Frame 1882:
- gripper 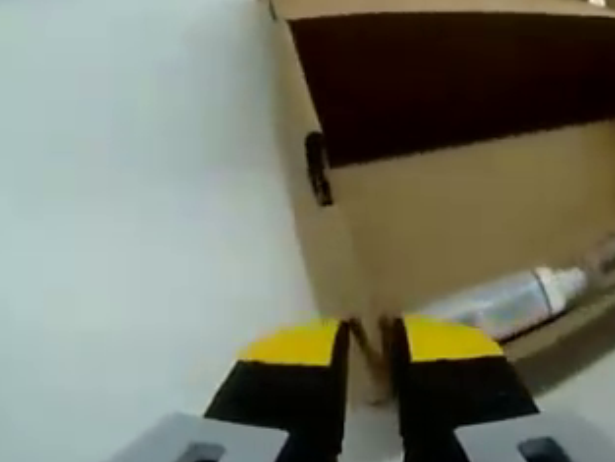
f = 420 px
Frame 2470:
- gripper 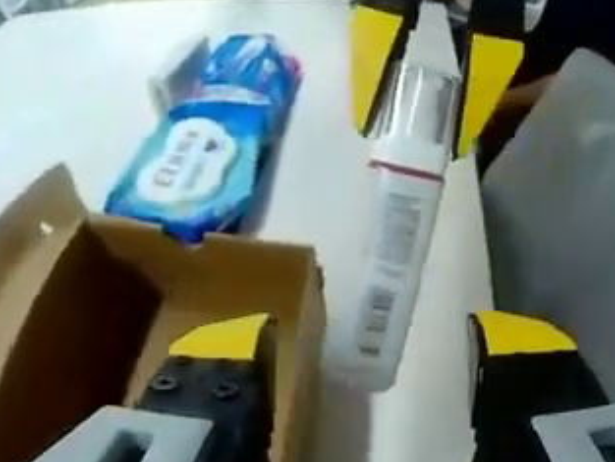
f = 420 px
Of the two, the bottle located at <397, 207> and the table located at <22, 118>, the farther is the table.
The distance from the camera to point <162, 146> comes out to 363 mm.
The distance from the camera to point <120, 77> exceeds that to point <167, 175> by 206 mm.
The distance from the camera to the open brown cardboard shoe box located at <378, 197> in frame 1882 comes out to 226 mm.
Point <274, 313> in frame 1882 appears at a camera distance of 201 mm.
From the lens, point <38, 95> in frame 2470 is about 535 mm away.
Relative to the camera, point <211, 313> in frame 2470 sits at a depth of 294 mm.
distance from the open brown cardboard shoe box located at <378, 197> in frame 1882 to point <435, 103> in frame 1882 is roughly 66 mm
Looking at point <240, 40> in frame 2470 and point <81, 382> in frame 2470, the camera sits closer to point <81, 382> in frame 2470.
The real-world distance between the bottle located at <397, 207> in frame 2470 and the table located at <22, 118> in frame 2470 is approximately 596 mm.
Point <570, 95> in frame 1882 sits 247 mm from the camera.
